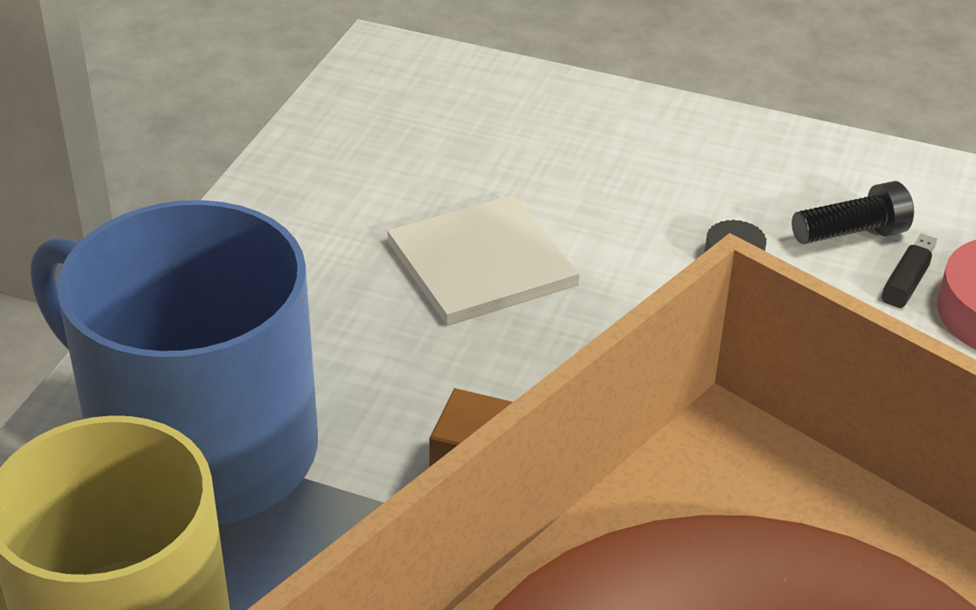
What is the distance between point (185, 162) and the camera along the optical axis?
2084 millimetres

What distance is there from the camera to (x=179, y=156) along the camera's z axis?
2094mm

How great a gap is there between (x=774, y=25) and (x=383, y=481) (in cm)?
184.5

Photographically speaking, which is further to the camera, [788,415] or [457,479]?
[788,415]

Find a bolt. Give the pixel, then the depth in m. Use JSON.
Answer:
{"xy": [858, 215], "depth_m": 0.751}

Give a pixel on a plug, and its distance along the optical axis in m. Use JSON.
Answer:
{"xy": [909, 271], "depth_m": 0.730}

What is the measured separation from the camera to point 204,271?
0.652 m

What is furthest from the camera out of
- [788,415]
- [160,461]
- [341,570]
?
[788,415]

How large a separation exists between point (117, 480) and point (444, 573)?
12.1 centimetres

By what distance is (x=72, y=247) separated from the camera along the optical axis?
2.052 ft

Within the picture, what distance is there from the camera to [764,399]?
66.9cm

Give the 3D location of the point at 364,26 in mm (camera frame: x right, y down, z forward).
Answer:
(-69, -155, 904)

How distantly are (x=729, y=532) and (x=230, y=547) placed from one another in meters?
0.188

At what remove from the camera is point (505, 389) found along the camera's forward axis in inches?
26.94

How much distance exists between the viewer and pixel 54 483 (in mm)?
564

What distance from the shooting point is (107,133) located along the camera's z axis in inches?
83.88

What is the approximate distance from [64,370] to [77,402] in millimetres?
21

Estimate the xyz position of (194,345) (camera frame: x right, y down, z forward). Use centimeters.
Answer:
(-12.2, 1.7, 67.6)

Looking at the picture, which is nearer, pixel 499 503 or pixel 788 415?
pixel 499 503
